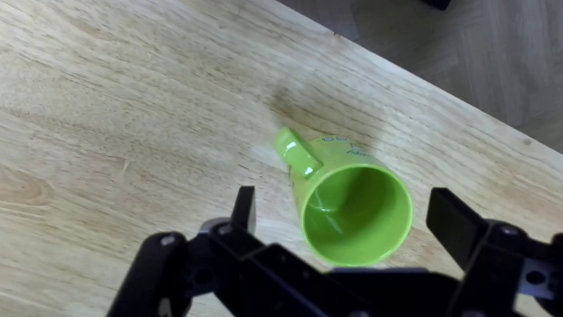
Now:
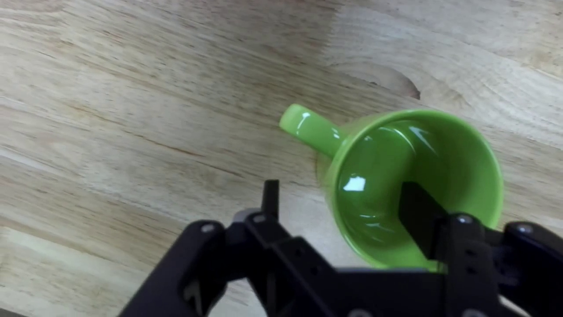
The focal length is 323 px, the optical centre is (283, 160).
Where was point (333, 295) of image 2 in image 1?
on the gripper
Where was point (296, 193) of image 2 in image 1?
out of view
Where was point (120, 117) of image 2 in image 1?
[94, 276]
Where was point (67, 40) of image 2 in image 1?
[52, 225]
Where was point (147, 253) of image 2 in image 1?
out of view
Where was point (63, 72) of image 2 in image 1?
[50, 245]
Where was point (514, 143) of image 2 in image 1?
hidden
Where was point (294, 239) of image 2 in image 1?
on the gripper
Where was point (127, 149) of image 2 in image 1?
[100, 295]
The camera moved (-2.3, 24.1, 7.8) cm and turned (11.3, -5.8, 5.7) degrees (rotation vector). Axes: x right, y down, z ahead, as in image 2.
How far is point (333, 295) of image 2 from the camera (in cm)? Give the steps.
Match in image 1: it moves with the camera, so can't triangulate
Depth ≈ 7.6 cm
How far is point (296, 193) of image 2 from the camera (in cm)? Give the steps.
Match in image 1: out of view, so can't triangulate
Depth ≈ 25.7 cm
